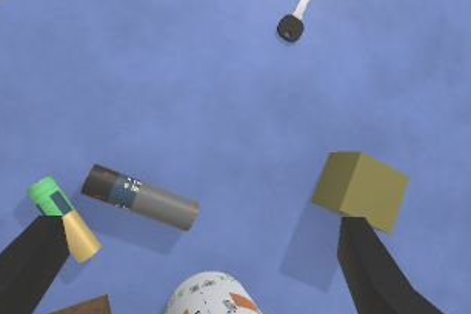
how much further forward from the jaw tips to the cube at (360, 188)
Roughly 10.3 cm.

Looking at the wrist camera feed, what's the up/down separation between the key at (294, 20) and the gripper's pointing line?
You need 4.4 cm up.

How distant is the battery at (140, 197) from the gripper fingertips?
That's about 10.9 cm.

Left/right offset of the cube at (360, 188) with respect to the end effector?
8.4 cm to the right.

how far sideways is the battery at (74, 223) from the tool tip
It's 8.0 cm to the left.

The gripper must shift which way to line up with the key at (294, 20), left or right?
Right, I think.

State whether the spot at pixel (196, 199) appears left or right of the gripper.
From what I can see, left.

